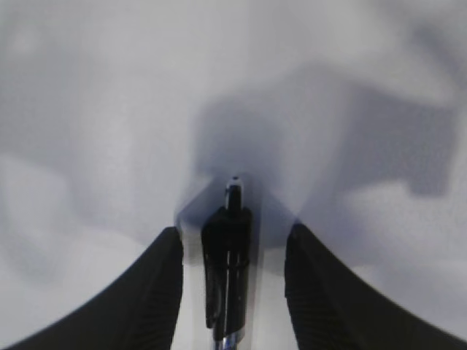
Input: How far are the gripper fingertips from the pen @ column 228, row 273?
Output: 0.5 inches
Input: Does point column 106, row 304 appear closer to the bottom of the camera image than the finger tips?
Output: yes
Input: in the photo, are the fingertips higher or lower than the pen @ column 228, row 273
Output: higher
